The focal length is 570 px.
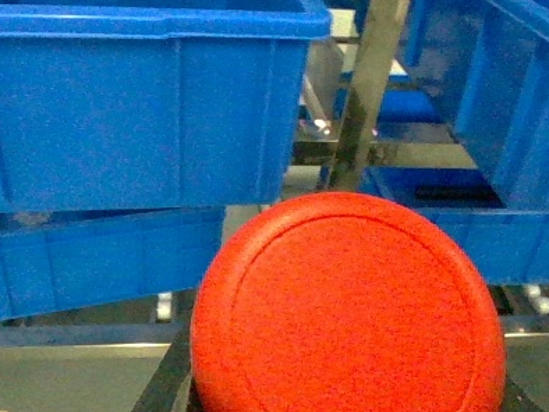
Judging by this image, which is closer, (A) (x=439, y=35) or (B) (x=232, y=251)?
(B) (x=232, y=251)

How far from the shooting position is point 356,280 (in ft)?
0.234

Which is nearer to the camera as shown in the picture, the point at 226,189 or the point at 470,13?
the point at 226,189

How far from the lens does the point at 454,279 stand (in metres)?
0.074

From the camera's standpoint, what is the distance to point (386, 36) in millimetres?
520

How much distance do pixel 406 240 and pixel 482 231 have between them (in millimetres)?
941

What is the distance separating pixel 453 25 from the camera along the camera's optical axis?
610 mm

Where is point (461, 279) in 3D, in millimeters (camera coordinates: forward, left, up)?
(73, -24, -9)

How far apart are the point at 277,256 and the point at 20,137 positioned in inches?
14.99

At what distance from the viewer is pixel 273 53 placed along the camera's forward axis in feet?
1.273

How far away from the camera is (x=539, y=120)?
1.488ft

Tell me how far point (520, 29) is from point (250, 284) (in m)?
0.476

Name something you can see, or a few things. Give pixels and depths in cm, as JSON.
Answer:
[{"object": "red button", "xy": [349, 345], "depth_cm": 6.8}]

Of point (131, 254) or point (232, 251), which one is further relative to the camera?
point (131, 254)

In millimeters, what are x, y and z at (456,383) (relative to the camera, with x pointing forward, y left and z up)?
(67, -21, -20)

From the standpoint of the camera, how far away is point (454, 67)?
611 mm

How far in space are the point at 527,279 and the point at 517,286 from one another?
0.213 ft

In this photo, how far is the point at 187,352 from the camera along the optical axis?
0.074 metres
